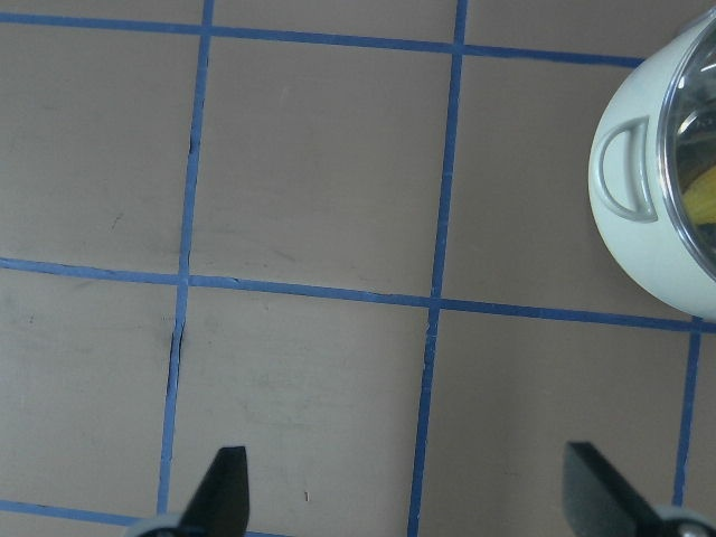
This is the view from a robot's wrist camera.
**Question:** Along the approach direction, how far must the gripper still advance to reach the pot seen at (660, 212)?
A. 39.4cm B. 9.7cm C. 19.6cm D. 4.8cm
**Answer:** C.

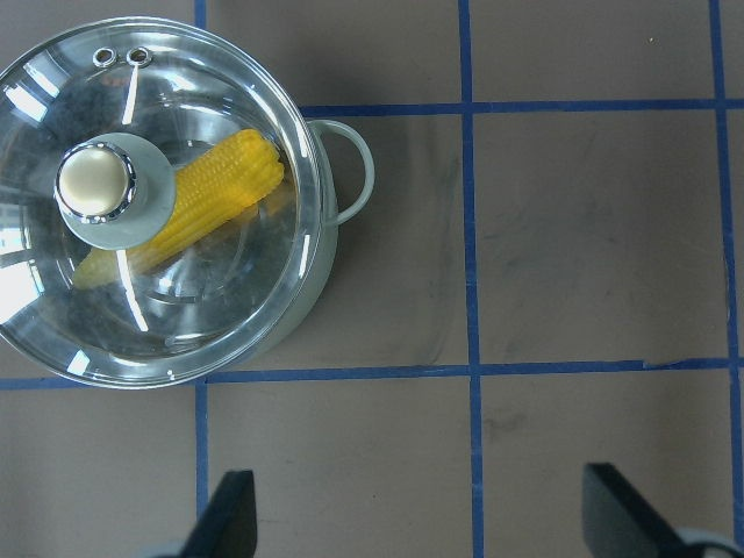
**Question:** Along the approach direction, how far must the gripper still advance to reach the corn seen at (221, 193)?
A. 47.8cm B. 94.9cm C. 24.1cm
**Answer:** C.

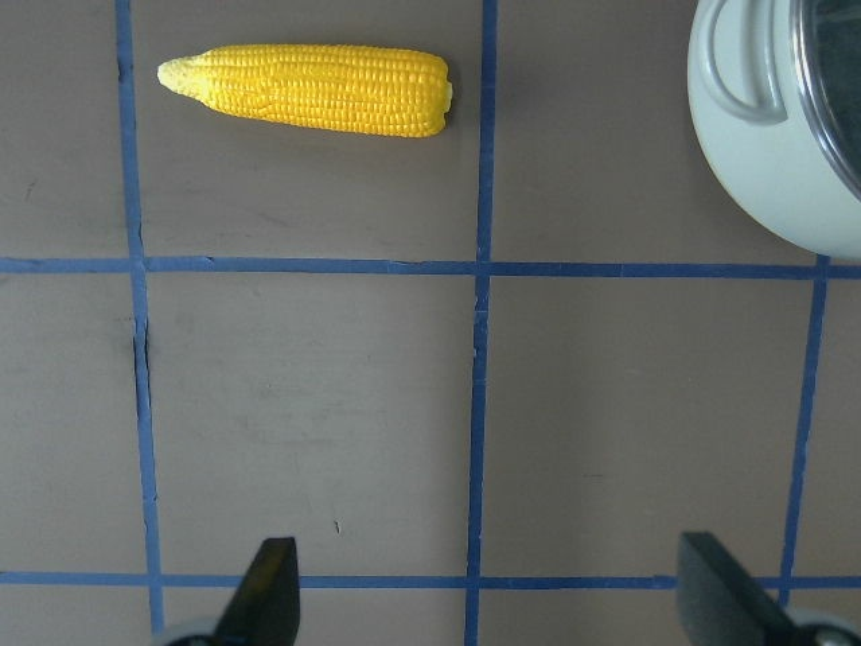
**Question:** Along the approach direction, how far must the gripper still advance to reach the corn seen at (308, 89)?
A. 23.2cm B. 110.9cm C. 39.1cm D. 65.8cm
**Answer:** A.

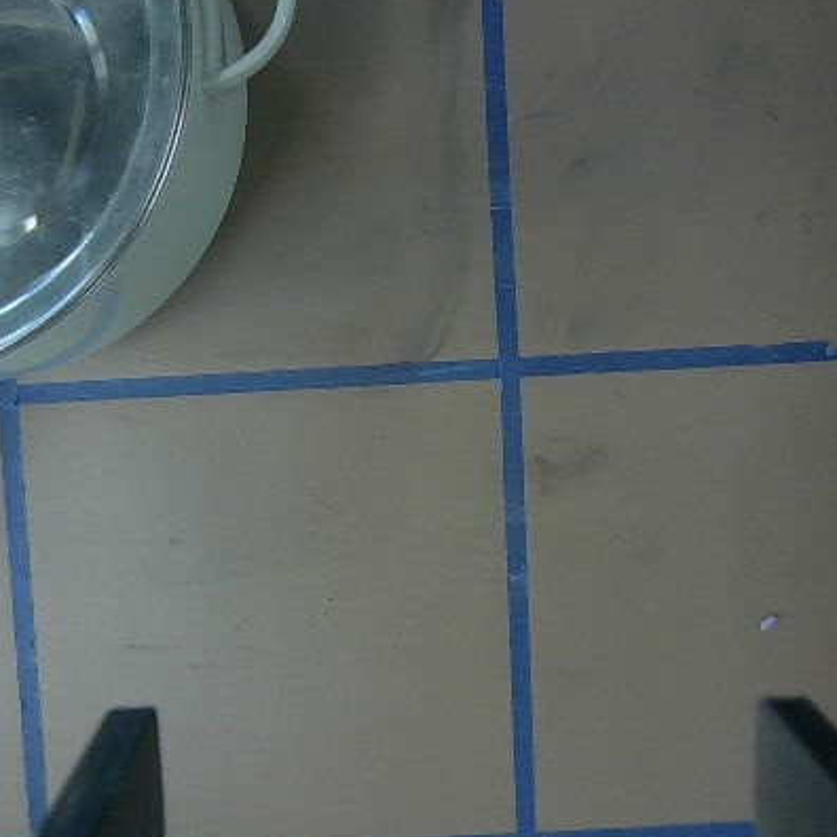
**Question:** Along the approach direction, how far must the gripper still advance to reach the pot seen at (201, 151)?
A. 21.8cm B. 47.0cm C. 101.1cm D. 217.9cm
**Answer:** A.

